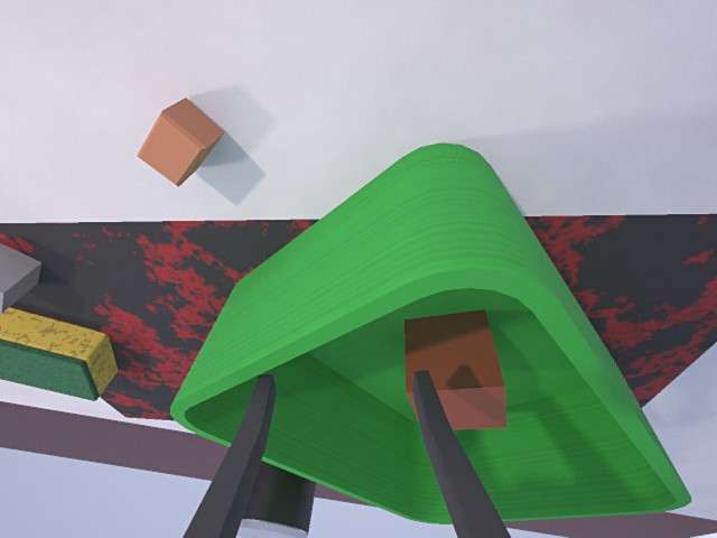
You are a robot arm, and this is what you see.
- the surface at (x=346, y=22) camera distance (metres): 0.122
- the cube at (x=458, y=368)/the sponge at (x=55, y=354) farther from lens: sponge
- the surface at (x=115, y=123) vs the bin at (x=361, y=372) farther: bin at (x=361, y=372)
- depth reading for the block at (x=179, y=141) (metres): 0.136
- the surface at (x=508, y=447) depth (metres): 0.280
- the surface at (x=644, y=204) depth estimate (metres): 0.159
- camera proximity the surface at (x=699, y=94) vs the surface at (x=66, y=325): surface at (x=699, y=94)
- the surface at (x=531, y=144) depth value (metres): 0.145
